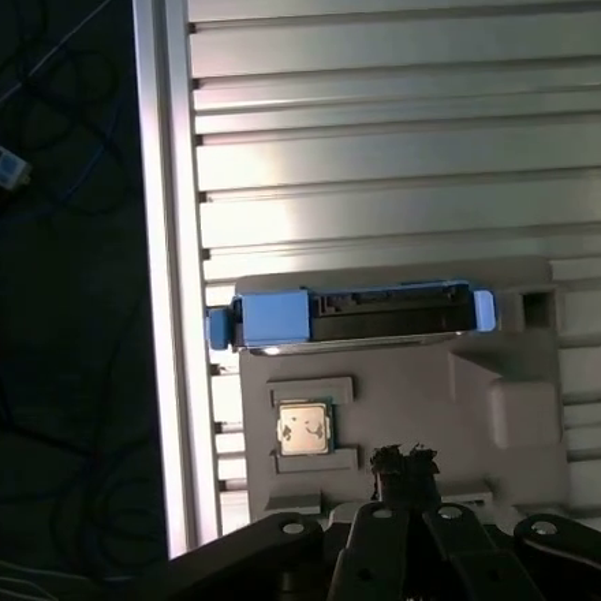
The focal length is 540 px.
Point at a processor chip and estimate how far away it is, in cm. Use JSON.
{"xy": [305, 422], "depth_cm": 34.9}
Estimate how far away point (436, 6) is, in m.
0.379
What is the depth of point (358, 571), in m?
0.089
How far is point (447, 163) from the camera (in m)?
0.376
